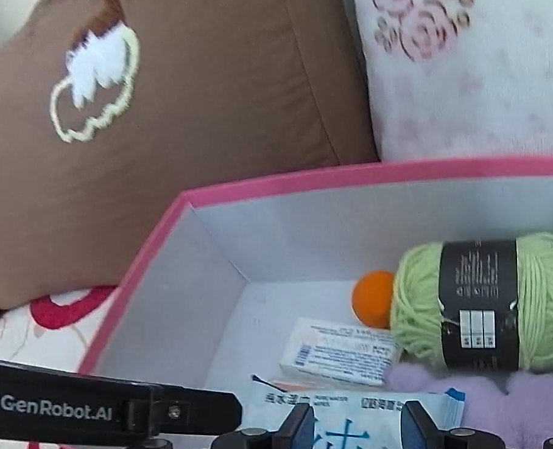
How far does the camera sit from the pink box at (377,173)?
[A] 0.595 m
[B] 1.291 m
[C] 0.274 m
C
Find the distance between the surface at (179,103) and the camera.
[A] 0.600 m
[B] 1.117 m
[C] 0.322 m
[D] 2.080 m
C
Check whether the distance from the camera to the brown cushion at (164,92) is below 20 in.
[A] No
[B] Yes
B
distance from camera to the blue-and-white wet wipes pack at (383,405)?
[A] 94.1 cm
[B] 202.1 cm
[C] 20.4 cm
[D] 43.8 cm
C
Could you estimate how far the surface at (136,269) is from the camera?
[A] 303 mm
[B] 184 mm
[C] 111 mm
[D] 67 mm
A
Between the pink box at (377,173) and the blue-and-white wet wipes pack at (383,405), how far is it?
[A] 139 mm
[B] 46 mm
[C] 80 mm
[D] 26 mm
A
